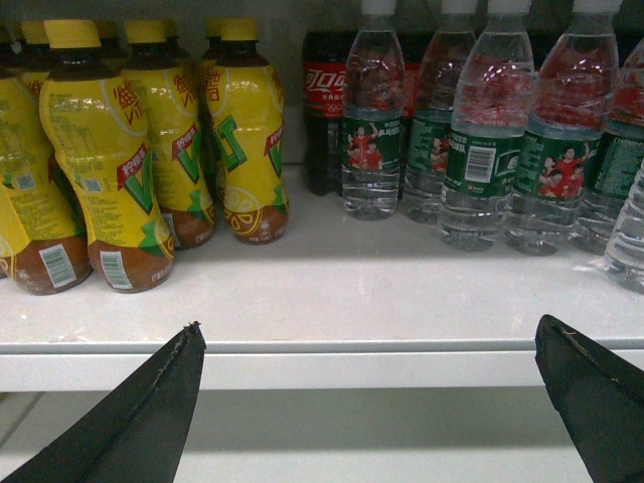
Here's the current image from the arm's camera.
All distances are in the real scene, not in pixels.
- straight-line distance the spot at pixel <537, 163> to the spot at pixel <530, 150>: 0.013 m.
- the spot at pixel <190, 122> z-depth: 0.351 m.
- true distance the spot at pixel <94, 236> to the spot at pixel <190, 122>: 0.125 m.
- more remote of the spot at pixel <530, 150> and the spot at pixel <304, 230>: The spot at pixel <304, 230>.
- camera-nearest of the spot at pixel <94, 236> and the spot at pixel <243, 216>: The spot at pixel <94, 236>.
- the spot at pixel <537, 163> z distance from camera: 0.358 m.
